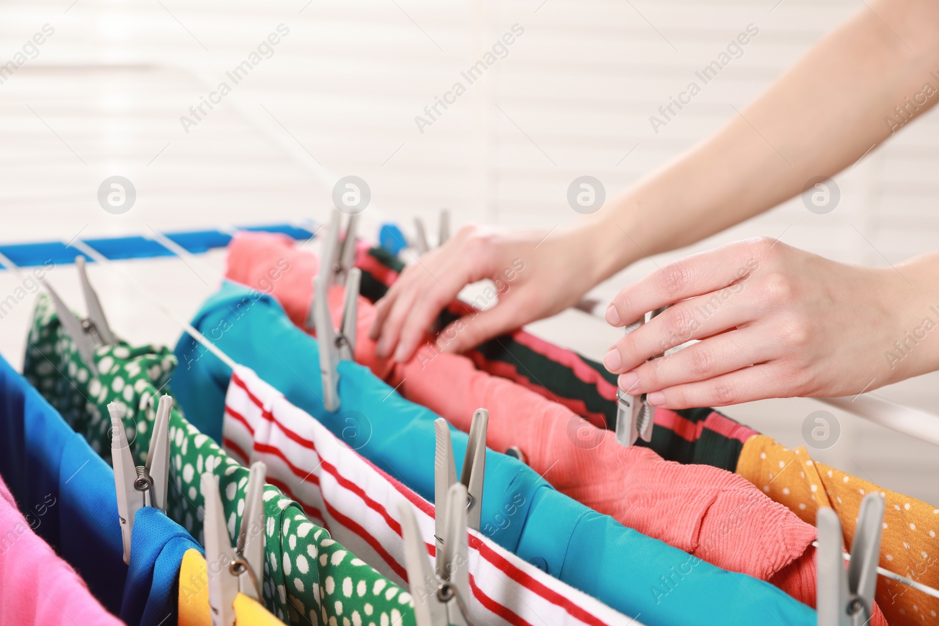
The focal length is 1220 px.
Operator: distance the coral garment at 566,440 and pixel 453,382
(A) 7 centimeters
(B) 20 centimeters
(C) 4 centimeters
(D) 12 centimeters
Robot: D
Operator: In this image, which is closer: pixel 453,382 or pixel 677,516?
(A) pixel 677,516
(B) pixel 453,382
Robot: A
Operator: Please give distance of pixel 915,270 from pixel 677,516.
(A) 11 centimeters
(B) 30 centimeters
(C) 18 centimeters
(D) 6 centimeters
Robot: C
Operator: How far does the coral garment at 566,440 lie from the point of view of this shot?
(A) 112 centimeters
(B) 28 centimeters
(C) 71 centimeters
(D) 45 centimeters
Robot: C
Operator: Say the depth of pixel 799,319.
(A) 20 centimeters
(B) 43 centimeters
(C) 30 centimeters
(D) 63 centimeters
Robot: D
